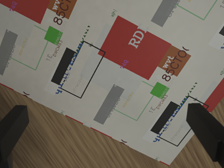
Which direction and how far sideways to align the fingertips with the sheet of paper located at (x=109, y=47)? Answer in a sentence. My estimate is 0.003 m to the right.
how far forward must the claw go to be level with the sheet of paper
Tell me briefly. Approximately 0.108 m.
